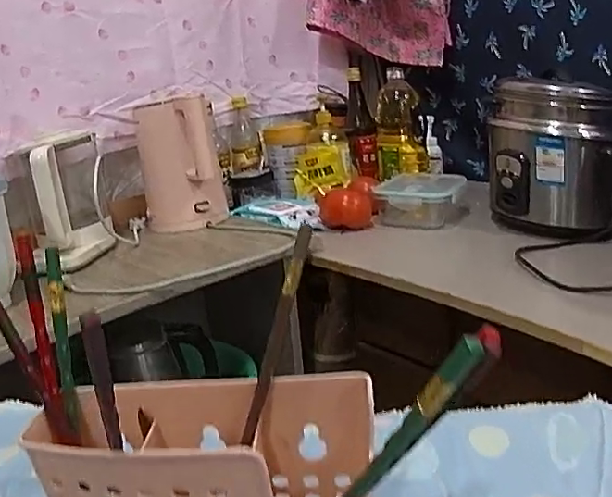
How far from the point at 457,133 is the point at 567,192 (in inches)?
21.97

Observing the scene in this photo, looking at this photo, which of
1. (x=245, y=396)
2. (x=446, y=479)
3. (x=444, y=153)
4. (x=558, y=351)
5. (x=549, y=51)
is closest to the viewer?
(x=245, y=396)

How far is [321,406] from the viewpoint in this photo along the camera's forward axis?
307mm

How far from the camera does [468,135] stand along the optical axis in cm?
138.4

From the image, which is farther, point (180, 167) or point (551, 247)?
point (180, 167)

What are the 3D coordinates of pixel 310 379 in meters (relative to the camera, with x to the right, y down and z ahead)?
(0.003, 0.070, 0.302)

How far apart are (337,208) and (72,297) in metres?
0.480

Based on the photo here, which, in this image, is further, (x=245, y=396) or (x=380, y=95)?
(x=380, y=95)

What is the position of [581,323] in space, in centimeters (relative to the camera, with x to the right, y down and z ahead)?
(32.4, 6.8, 61.7)

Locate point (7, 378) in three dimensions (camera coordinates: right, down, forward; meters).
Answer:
(-0.406, 0.162, 0.696)

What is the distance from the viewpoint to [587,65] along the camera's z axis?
104.0 centimetres

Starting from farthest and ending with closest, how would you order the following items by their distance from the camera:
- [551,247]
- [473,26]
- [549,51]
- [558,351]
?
[473,26] > [549,51] > [551,247] > [558,351]

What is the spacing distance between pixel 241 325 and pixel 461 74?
2.636ft

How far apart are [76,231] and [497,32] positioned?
0.971m

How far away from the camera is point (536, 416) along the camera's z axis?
18.26 inches

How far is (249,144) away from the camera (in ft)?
4.057

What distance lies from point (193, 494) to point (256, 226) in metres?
0.771

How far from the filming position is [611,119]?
0.877m

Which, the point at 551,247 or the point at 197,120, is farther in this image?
the point at 197,120

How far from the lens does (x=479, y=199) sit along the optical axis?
1217 mm

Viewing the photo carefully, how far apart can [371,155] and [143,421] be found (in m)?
1.036

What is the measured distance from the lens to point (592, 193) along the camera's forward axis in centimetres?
88.9

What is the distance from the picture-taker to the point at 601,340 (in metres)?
0.578
